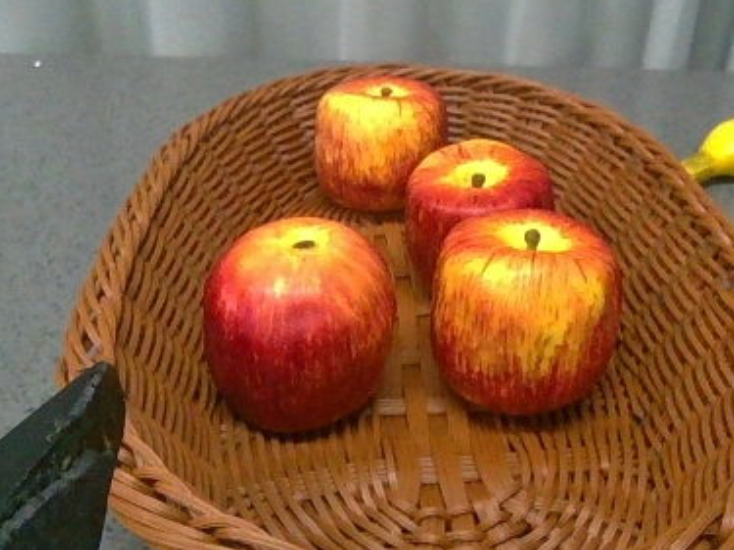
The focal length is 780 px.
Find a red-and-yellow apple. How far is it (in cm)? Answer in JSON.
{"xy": [300, 308], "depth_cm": 25.4}
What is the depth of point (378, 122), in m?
0.383
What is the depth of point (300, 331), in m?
0.253
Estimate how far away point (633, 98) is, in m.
0.619
